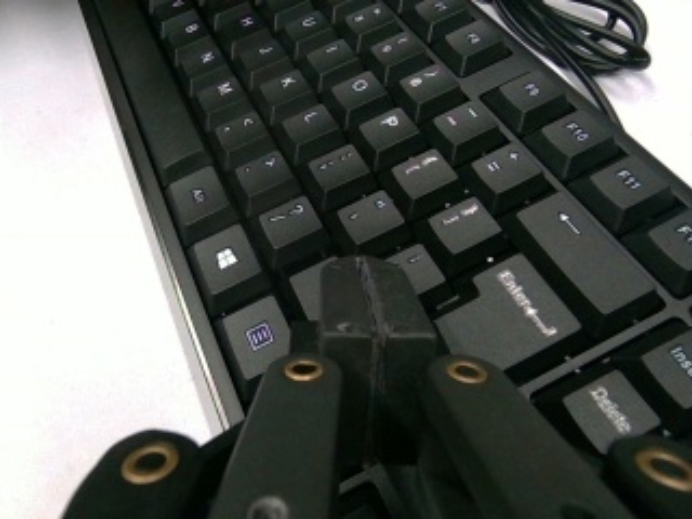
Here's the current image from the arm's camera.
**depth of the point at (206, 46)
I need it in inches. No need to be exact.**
The point at (206, 46) sits about 7 in away.

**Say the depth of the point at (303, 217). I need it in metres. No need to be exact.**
I'd estimate 0.13 m.

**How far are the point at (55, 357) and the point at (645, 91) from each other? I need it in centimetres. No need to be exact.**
Estimated: 20 cm.

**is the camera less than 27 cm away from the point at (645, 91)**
yep

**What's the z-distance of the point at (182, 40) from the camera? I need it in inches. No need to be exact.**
Looks like 7 in.

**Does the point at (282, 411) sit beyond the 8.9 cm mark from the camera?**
nope

